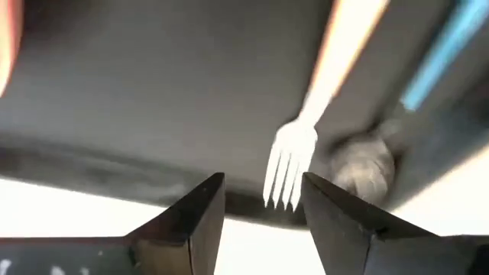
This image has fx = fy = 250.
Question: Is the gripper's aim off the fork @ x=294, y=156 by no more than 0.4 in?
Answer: nope

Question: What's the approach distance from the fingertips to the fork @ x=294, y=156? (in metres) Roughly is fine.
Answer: ~0.05 m

